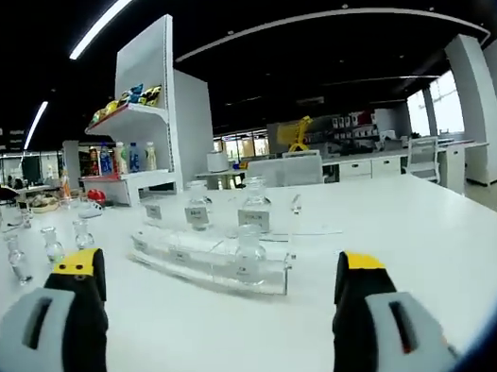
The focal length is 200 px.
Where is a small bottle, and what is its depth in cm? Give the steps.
Pixel: (198, 207)
Endpoints: (197, 180), (197, 230)
Apparent span = 230 − 180 = 50 px
Actual span ≈ 9.2 cm
Distance = focal length × actual span / apparent span = 200 × 9.2 / 50 = 36.8 cm
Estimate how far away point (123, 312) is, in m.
0.190
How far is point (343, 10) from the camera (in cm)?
171.3
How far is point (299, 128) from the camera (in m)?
2.459
